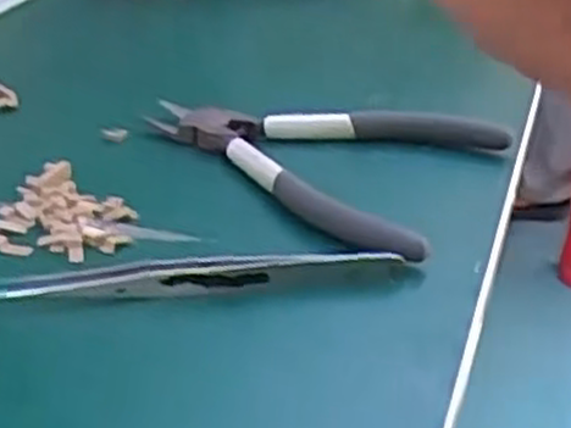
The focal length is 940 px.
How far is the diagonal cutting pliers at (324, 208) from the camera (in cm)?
38.9
